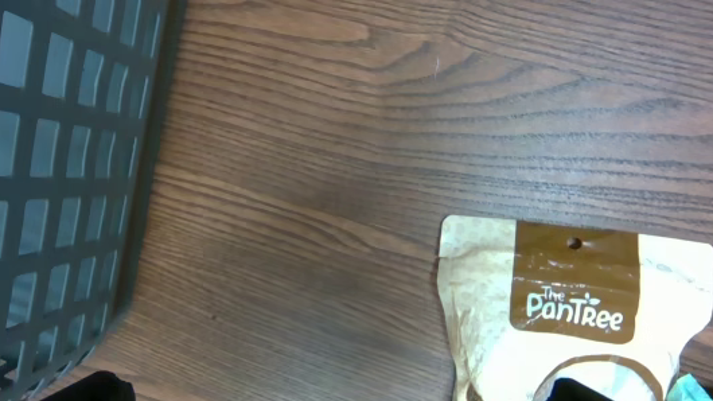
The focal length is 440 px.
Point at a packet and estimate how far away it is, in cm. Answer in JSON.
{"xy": [579, 303], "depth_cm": 24.6}
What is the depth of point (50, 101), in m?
0.189
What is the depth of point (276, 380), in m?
0.316
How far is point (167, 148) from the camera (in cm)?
31.3
